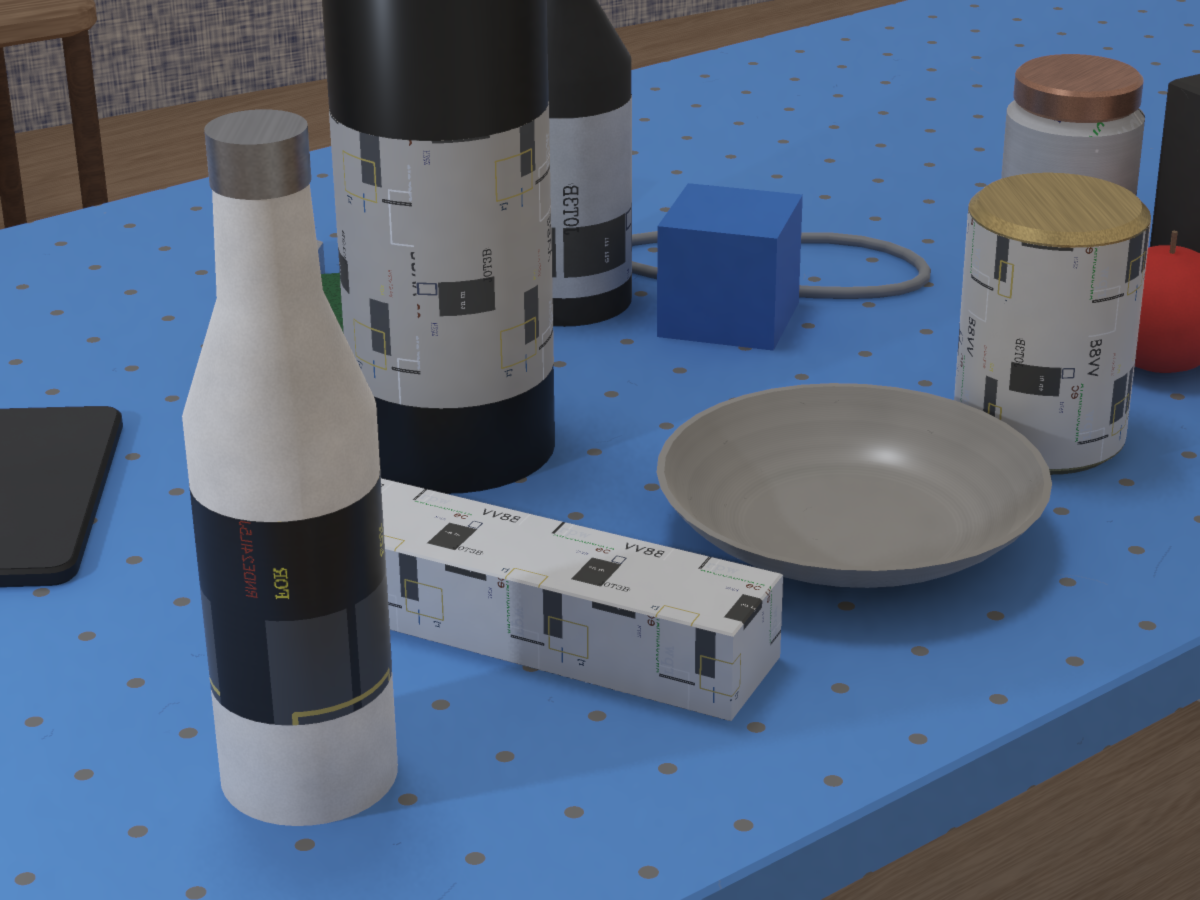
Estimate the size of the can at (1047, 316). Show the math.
Physical span ≈ 11.5 cm
Opposite edges: (1033, 444), (1064, 173)
Apparent span = √((1064 - 1033)² + (444 - 173)²) = 273 px
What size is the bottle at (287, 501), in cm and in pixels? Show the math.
Physical span ≈ 23.5 cm
Opposite edges: (248, 110), (320, 823)
Apparent span = √((320 - 248)² + (823 - 110)²) = 717 px
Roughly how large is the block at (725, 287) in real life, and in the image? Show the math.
Physical span ≈ 7.7 cm
Opposite edges: (720, 343), (735, 188)
Apparent span = √((735 - 720)² + (343 - 188)²) = 156 px
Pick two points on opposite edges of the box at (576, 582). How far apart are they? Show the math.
Physical span ≈ 5.7 cm
Opposite edges: (555, 673), (590, 528)
Apparent span = √((590 - 555)² + (673 - 528)²) = 149 px
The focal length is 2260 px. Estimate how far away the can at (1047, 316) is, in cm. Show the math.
Depth = focal length × physical span / apparent span = 2260 × 11.5 / 273 = 95.2 cm
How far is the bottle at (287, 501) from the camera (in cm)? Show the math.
Depth = focal length × physical span / apparent span = 2260 × 23.5 / 717 = 74.1 cm
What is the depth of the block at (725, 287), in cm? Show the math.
Depth = focal length × physical span / apparent span = 2260 × 7.7 / 156 = 111.6 cm
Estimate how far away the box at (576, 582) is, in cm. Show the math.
Depth = focal length × physical span / apparent span = 2260 × 5.7 / 149 = 86.5 cm
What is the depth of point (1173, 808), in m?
1.89
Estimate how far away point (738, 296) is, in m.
1.05
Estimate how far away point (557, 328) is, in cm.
108.6
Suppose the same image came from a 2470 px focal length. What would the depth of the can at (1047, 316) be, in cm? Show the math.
Depth = focal length × physical span / apparent span = 2470 × 11.5 / 273 = 104.0 cm
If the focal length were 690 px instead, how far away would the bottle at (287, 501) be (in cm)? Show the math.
Depth = focal length × physical span / apparent span = 690 × 23.5 / 717 = 22.6 cm
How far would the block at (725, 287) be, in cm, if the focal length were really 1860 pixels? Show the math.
Depth = focal length × physical span / apparent span = 1860 × 7.7 / 156 = 91.8 cm
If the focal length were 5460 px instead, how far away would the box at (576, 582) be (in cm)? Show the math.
Depth = focal length × physical span / apparent span = 5460 × 5.7 / 149 = 208.9 cm
